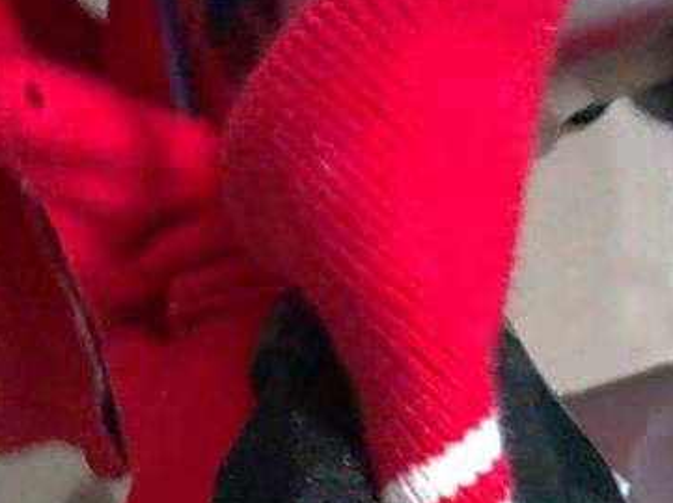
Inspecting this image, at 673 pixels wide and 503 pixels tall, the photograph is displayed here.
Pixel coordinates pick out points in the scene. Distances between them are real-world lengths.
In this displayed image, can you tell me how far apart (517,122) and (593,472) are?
0.103 feet

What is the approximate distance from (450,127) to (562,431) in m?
0.029

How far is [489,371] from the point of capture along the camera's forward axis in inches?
2.43

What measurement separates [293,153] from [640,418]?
0.760ft

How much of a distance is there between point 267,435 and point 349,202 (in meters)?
0.021

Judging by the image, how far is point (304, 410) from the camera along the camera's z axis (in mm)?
63

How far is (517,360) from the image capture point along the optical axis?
0.226 feet

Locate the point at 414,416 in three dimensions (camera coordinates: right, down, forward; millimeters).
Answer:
(6, 13, 59)

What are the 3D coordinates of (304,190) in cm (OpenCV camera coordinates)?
(-0.3, -0.5, 6.0)

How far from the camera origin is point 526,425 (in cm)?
6.4

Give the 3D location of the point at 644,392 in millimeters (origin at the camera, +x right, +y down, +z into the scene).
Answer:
(107, 49, 263)

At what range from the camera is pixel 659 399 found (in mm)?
256

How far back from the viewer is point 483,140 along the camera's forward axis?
0.204 feet

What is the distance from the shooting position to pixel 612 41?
34.2cm

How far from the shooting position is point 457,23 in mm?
61

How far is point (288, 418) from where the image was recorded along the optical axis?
62 mm

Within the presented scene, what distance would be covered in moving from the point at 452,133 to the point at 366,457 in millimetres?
27
